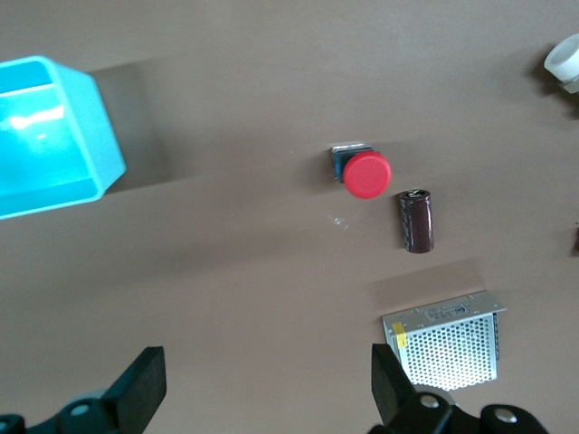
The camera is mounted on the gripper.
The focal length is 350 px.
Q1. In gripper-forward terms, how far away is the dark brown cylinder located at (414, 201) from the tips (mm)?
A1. Estimated 189 mm.

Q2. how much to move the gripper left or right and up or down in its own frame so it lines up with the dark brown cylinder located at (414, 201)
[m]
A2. In the gripper frame, pointing the fingers straight at the dark brown cylinder located at (414, 201) calls for a shift of 0.131 m right and 0.066 m up.

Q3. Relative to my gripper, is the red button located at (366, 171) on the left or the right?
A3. Right for the red button located at (366, 171).

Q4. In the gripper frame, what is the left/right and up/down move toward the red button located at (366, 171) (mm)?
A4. To center the red button located at (366, 171) on the tool axis, the gripper moves 69 mm right and 91 mm up.

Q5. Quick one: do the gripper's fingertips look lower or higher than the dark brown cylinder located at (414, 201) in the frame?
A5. In the frame, the gripper's fingertips appear lower than the dark brown cylinder located at (414, 201).

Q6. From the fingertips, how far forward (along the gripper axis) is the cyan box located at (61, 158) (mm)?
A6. Estimated 183 mm.

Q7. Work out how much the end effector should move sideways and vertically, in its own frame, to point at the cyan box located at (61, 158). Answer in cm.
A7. Aligning the claw with the cyan box located at (61, 158) in the end effector's frame takes 21.4 cm left and 10.7 cm up.

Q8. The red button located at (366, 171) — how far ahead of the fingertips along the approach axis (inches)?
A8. 4.8 in ahead.

